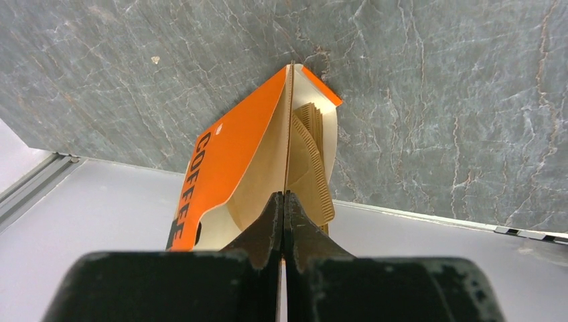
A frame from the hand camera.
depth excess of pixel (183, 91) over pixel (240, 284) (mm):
232
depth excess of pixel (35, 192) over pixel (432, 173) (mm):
208
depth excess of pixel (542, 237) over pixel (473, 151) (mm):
60
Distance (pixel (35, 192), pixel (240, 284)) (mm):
572
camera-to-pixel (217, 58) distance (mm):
229
